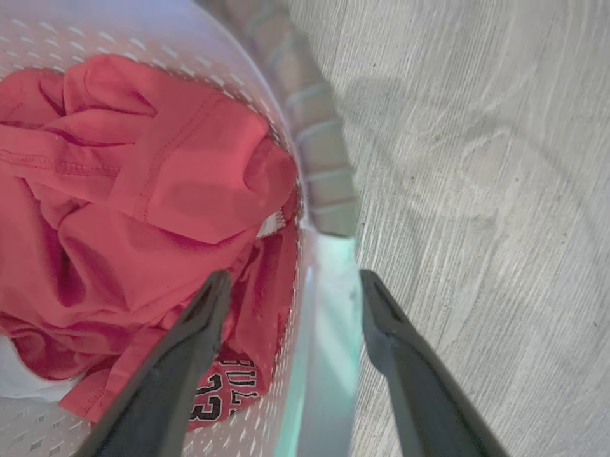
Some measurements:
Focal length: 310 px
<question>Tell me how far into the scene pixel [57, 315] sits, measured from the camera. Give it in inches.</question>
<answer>6.7 inches</answer>
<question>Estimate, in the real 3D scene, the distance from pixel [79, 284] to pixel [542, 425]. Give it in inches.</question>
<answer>14.2 inches</answer>
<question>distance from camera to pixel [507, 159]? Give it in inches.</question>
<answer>9.0 inches</answer>
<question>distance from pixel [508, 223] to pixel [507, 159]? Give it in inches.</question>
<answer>1.8 inches</answer>
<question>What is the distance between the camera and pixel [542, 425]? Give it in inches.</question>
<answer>10.2 inches</answer>
